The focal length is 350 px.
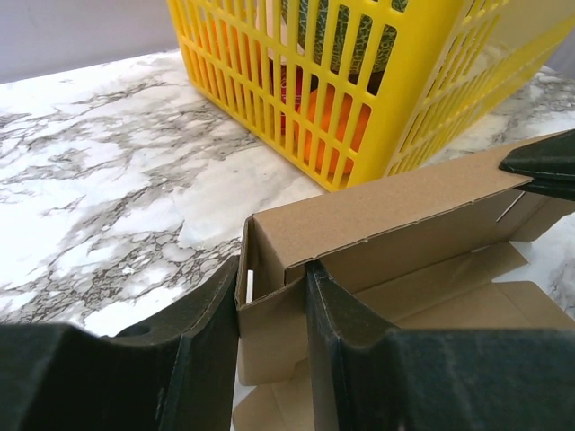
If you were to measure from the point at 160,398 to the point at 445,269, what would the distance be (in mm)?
273

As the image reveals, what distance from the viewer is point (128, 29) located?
43.3 cm

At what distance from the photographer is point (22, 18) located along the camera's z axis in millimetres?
370

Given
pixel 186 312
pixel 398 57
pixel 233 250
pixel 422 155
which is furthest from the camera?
pixel 422 155

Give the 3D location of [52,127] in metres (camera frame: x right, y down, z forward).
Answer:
(-0.238, -0.093, 0.350)

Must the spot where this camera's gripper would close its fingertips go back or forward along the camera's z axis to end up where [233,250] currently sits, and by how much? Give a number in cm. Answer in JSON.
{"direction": "forward", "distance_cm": 12.6}

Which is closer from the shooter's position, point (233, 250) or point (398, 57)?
point (398, 57)

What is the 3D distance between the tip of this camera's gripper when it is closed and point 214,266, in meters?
0.128

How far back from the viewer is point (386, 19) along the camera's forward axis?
17.6 centimetres

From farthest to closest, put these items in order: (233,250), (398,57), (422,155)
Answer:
1. (422,155)
2. (233,250)
3. (398,57)

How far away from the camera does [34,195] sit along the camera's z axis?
0.293 metres

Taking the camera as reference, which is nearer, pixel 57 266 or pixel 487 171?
pixel 487 171

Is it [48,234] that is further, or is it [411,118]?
[48,234]

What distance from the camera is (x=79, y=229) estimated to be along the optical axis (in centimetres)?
27.6

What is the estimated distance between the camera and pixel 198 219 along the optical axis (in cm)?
29.2

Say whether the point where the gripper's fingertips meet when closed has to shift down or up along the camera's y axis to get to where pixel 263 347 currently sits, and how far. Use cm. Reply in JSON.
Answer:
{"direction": "down", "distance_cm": 3.5}

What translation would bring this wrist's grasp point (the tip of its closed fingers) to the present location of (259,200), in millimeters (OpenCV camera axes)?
(-21, -36, 162)

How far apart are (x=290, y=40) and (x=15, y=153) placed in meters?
0.275

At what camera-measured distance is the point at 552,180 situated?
0.479 ft

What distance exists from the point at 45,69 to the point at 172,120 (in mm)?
184

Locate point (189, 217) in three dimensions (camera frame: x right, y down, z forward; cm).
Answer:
(-8.4, -0.2, 29.2)

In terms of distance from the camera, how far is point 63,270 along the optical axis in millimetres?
252

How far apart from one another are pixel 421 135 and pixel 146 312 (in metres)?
0.233

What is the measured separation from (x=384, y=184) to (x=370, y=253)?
6.8 centimetres

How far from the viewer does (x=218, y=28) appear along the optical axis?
0.950 feet

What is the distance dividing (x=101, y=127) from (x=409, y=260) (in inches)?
12.62

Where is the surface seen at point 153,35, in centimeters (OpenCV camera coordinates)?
(-17.8, -24.1, 45.5)
